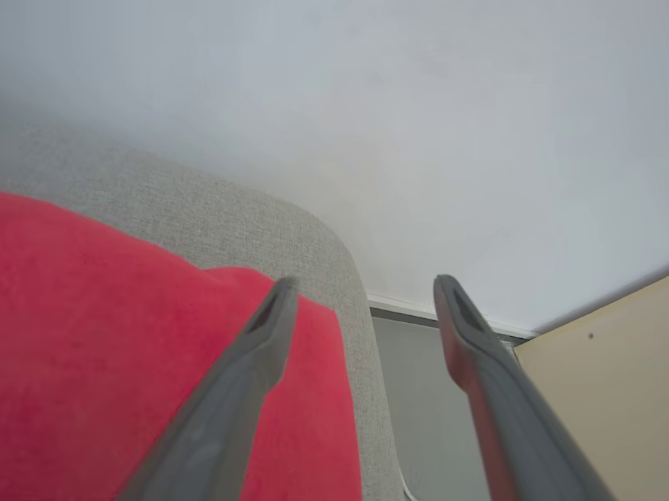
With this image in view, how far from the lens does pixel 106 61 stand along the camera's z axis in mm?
307

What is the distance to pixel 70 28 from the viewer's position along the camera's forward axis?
0.946 feet

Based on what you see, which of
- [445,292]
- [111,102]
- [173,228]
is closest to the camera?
[445,292]

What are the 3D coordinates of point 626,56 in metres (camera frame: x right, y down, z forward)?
(0.289, -0.195, 0.311)

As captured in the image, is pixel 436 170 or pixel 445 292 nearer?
pixel 445 292

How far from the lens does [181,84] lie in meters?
0.323

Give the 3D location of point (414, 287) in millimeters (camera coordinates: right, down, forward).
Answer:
(135, 61, 566)

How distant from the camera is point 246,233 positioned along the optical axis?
10.33 inches

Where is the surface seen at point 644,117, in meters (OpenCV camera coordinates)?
(0.359, -0.157, 0.359)

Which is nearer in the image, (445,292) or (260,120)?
(445,292)

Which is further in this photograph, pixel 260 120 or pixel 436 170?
pixel 436 170

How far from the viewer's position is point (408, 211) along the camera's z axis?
443 millimetres

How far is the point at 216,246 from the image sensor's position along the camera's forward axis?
0.790ft

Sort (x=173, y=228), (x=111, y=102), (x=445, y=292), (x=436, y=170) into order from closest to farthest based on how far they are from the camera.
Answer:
1. (x=445, y=292)
2. (x=173, y=228)
3. (x=111, y=102)
4. (x=436, y=170)

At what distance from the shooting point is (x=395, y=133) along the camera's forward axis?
0.364 meters

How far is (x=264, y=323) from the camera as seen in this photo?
93 mm

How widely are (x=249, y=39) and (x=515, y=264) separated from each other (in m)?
0.486

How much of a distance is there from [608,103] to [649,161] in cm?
13.8

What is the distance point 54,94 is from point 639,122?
59.7 centimetres

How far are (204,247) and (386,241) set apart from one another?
0.961ft

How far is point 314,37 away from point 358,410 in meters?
0.295

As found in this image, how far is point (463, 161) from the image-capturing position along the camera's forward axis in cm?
39.3

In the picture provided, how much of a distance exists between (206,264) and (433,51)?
10.41 inches
